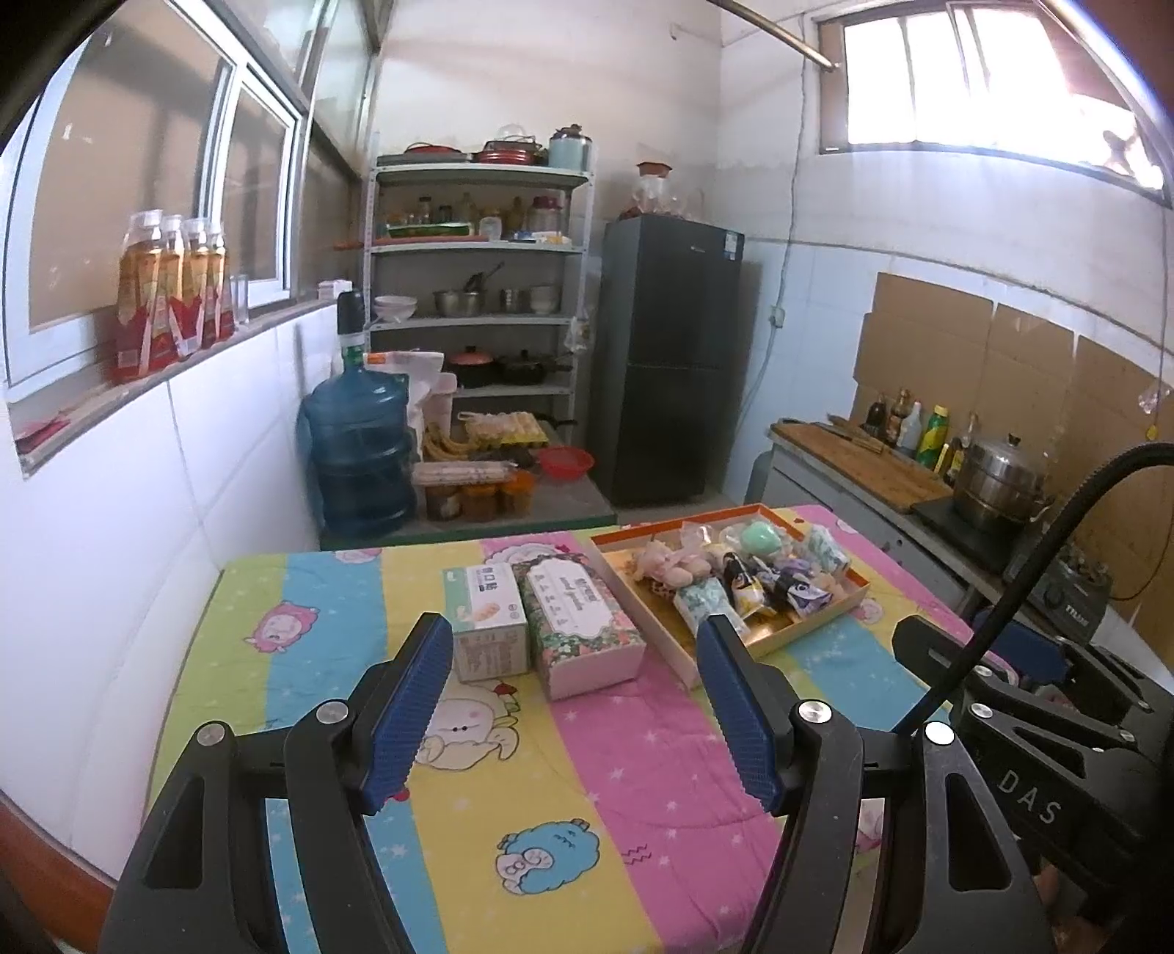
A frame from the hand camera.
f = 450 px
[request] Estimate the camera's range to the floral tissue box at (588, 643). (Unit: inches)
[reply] 14 in
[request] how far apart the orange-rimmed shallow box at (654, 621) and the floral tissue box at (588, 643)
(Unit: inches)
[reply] 4 in
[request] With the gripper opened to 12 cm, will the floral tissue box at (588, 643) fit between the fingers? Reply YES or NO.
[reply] YES
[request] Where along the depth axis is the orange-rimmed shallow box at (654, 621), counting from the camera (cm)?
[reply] 42 cm
